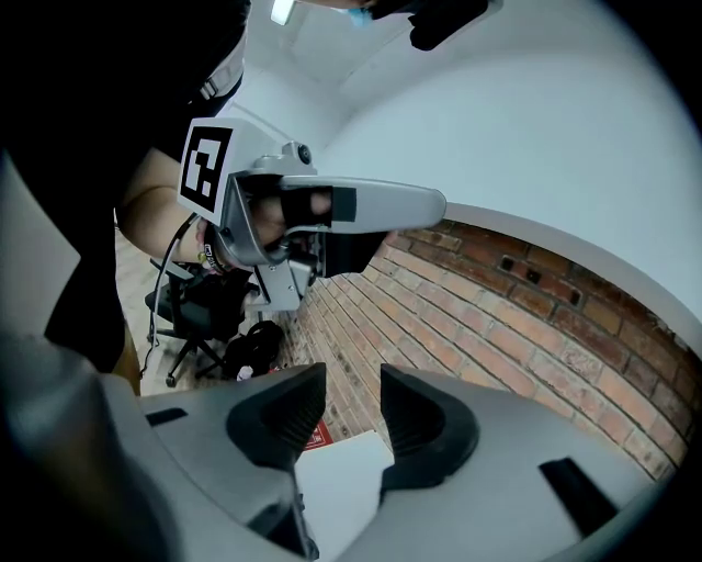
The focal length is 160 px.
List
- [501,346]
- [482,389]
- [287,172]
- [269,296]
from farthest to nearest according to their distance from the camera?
[501,346], [269,296], [287,172], [482,389]

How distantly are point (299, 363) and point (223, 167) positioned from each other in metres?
0.966

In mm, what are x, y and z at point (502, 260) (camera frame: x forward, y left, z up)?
(360, -410, 59)

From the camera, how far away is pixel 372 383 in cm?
51.8

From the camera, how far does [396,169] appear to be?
2.010 ft

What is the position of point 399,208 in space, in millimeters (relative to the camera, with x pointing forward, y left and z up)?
(107, -33, 52)

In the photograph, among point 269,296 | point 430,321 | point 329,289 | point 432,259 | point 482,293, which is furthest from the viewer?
point 329,289

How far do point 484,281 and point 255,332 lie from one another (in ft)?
4.543

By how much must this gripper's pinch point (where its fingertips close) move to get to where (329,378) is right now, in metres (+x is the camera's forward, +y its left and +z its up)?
(0.558, 0.095, -0.367)

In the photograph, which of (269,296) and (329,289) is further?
(329,289)

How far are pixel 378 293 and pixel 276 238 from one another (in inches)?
21.85

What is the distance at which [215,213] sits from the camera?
3.79 inches

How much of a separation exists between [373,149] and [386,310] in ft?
3.114

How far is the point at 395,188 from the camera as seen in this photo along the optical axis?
102mm

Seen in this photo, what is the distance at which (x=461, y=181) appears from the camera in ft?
1.234

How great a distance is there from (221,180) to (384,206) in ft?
0.386

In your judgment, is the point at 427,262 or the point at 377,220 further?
the point at 427,262

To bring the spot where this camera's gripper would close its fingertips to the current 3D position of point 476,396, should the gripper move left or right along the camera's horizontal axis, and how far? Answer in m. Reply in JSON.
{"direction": "right", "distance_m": 0.051}

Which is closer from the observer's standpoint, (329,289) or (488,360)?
(488,360)

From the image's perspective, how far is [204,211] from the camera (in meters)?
0.096

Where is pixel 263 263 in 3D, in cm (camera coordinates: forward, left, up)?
(11.2, 6.5, 1.3)

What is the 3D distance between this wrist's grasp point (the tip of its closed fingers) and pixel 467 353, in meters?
0.417

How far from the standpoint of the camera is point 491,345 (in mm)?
326

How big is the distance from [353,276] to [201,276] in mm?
930

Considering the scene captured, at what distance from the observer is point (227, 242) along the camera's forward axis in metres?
0.104

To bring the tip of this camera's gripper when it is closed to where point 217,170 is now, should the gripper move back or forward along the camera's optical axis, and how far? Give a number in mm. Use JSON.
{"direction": "back", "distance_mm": 21}

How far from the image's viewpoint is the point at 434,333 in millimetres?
443
